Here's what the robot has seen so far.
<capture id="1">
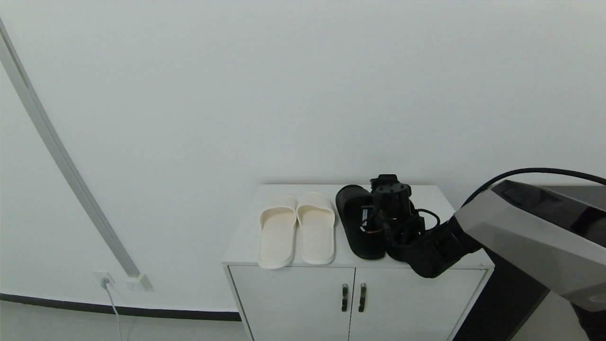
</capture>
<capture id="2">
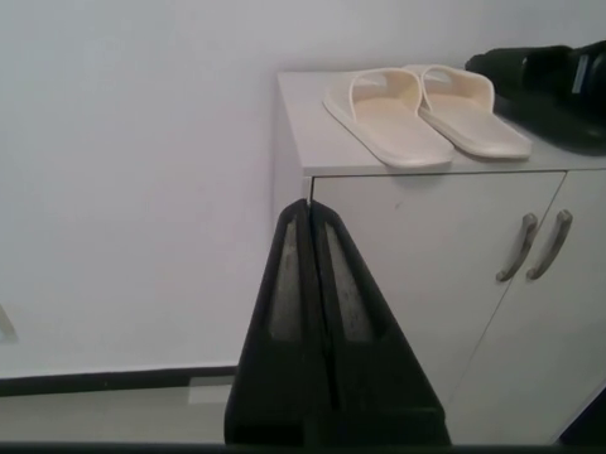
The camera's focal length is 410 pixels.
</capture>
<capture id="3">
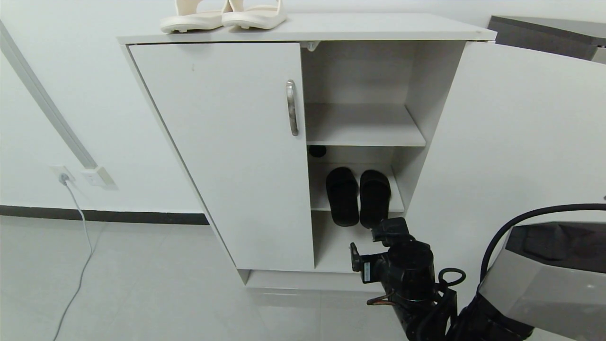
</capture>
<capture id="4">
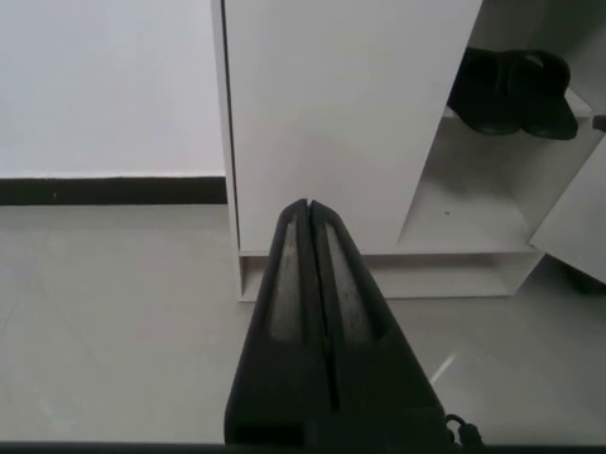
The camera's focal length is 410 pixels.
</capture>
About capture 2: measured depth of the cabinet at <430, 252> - 19.5 inches
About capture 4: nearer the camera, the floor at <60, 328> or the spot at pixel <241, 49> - the spot at pixel <241, 49>
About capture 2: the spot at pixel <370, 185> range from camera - 16.4 inches
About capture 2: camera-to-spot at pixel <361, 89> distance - 18.8 inches
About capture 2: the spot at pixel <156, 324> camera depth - 36.9 inches
